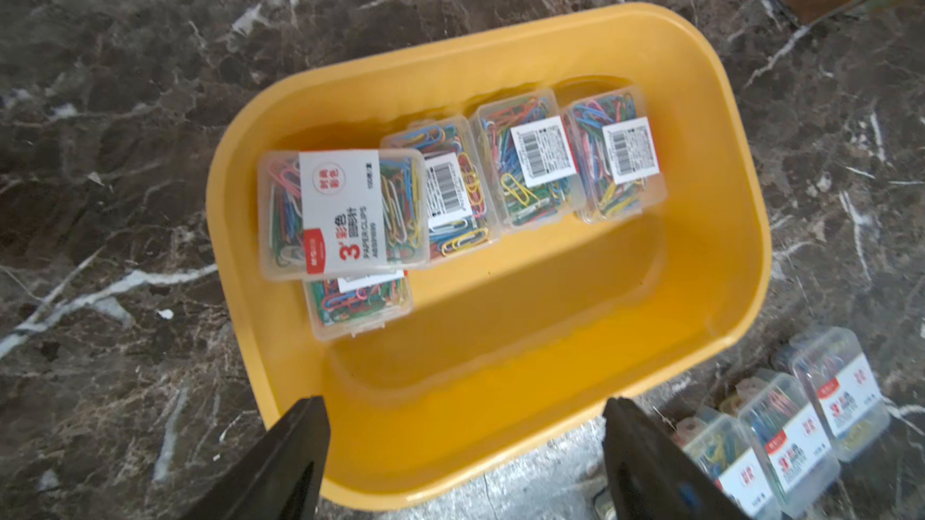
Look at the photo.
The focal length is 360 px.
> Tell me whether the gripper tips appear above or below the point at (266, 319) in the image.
Below
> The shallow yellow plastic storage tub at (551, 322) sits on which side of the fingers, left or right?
right
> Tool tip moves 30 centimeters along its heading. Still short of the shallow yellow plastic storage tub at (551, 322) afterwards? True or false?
False
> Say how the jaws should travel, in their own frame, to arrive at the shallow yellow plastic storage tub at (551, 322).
5.4 centimeters right, 6.8 centimeters down and 10.5 centimeters forward
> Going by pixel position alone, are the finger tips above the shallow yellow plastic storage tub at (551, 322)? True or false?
False
